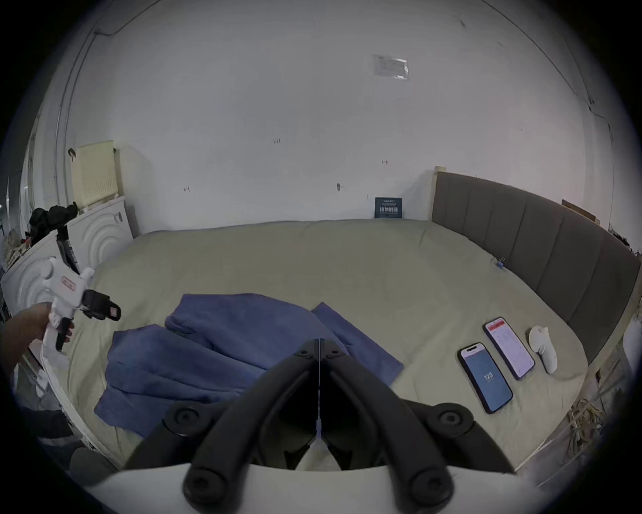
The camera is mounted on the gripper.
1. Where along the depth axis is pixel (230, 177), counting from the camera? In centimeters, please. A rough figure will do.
98 centimeters
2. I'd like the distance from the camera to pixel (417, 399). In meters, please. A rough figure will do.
0.22 meters
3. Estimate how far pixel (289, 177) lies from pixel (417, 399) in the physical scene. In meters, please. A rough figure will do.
1.08 meters
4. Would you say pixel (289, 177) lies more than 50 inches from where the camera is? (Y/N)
N
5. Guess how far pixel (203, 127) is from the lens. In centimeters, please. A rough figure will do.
82 centimeters
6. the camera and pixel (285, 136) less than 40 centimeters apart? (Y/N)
N
